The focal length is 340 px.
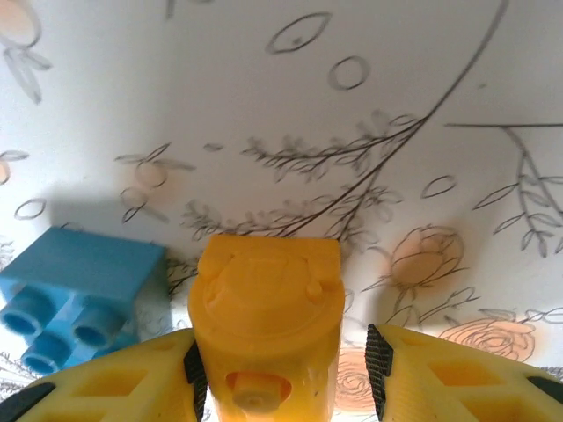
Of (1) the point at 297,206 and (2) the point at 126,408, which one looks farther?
(1) the point at 297,206

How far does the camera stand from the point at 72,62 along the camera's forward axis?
0.216 ft

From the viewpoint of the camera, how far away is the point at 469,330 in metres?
0.094

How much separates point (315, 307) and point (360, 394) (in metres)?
0.068

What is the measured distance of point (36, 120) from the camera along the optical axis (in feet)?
0.240

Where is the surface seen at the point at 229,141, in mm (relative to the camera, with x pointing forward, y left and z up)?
(71, 11, 14)

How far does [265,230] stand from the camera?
83mm

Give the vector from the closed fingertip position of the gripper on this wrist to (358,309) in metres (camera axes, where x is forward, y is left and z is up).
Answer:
(0.001, -0.019, 0.008)

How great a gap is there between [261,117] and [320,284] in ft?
0.119

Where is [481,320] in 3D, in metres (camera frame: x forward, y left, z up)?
(0.092, -0.053, -0.030)

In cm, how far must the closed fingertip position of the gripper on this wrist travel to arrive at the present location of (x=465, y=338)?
5.1

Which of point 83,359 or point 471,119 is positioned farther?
point 83,359

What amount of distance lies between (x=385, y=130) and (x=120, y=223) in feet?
0.220

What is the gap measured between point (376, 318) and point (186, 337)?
0.169 feet

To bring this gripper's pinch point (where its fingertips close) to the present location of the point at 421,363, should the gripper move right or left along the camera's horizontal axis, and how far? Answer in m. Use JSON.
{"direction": "right", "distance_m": 0.026}

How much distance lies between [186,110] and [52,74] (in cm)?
2.7

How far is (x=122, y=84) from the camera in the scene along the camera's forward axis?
67 mm

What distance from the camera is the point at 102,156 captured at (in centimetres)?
7.7

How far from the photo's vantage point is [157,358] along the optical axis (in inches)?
2.84

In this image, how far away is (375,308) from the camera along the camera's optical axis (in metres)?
0.094

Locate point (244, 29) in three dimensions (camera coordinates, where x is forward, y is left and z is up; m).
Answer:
(0.059, 0.007, 0.032)

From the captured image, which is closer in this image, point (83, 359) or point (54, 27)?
point (54, 27)

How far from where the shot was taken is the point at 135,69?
0.065 m
